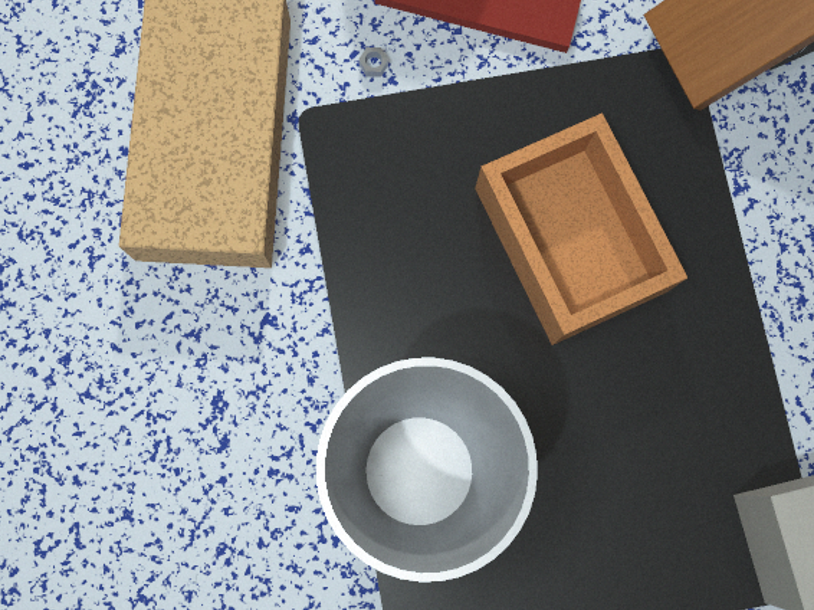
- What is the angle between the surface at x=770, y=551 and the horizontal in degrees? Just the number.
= 90
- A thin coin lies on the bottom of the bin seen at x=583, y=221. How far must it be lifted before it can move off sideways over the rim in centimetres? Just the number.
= 2.7
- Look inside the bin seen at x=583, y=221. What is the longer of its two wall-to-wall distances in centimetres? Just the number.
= 7.3
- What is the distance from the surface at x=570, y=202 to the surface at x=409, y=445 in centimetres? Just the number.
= 14.1
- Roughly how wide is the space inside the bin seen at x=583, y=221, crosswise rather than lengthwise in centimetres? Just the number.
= 4.9
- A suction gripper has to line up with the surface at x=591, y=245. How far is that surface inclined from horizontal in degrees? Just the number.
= 0
